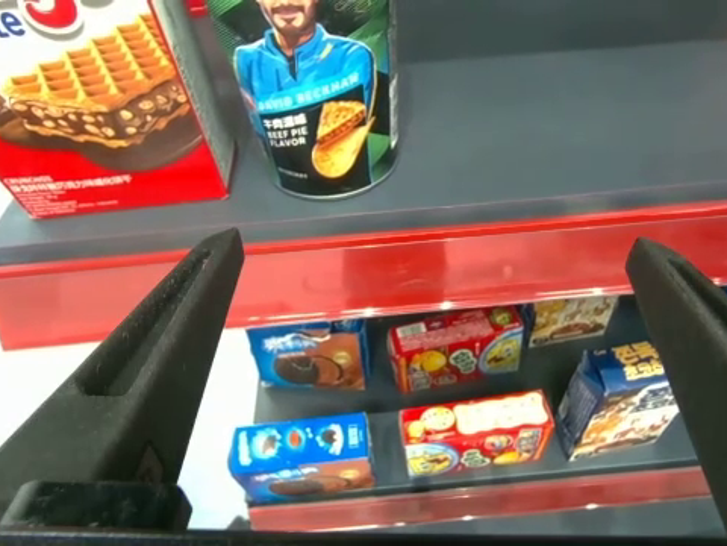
Is the separation between the spot at pixel x=447, y=207 and the camera under 9.2 cm?
1) Yes
2) No
2
How far away from the viewer does the spot at pixel x=680, y=246 sit?
1) 22 cm
2) 14 cm
1
Looking at this photo, what's the depth of the spot at pixel x=499, y=47?
1) 31 cm
2) 68 cm
1
Quick check: how far is the spot at pixel x=680, y=246 from the spot at pixel x=499, y=47?
1) 10 cm
2) 5 cm
3) 31 cm
4) 17 cm
4
Distance of the spot at pixel x=447, y=207 relative to the spot at pixel x=140, y=119?
1) 7 cm
2) 24 cm
3) 13 cm
4) 4 cm
3
Tell me the distance between the camera and the spot at pixel x=134, y=106.
1) 20 cm
2) 11 cm
1
Give me the depth of the spot at pixel x=150, y=357.
1) 6 cm
2) 3 cm
3) 9 cm
4) 2 cm
3
